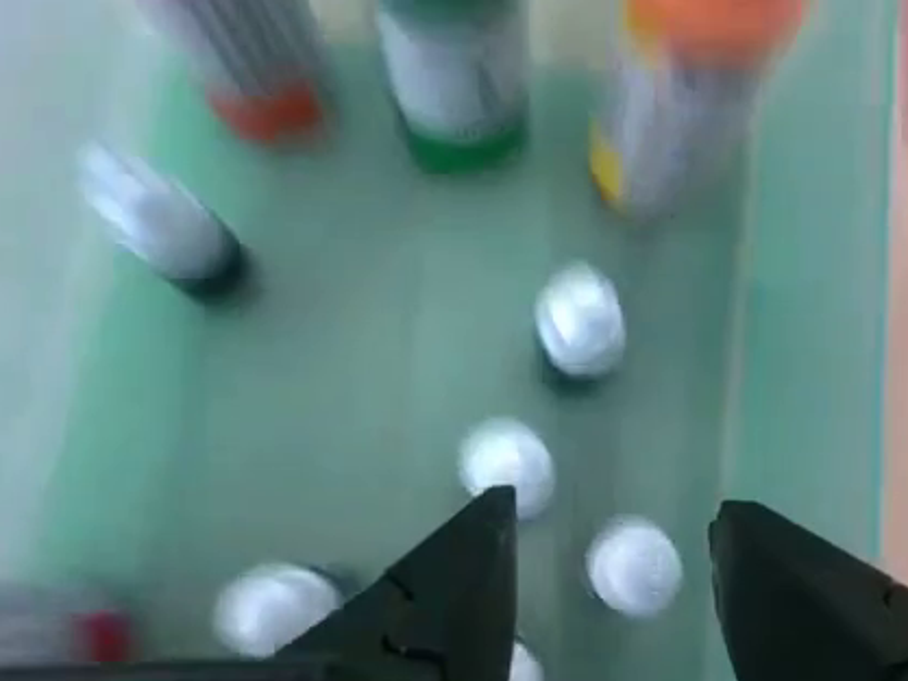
**Question:** Would a gripper moving from the orange bottle at 700,44 to the small bottle at 164,225 need to go rightward in the frame?
**Answer:** no

**Question:** To push the orange bottle at 700,44 closer to the small bottle at 164,225, which way in the camera image should the gripper shove it, left or right?
**Answer:** left

**Question:** With scissors working down from the picture's top, which of the small bottle at 164,225 or the orange bottle at 700,44 do they reach first?
**Answer:** the orange bottle

